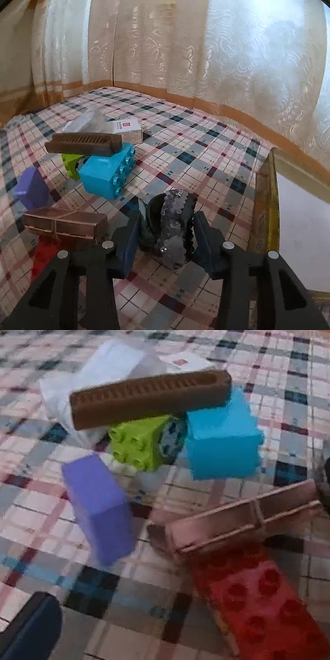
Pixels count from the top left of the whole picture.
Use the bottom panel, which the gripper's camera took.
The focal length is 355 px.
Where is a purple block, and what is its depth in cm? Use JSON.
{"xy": [102, 509], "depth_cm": 14.3}
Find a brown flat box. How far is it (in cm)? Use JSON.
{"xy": [240, 524], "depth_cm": 14.3}
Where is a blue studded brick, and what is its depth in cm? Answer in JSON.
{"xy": [223, 440], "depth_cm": 19.7}
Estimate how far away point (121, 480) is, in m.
0.209
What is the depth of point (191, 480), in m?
0.212
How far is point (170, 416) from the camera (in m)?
0.208
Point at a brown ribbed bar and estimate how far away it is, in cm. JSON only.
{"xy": [150, 400], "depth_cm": 19.7}
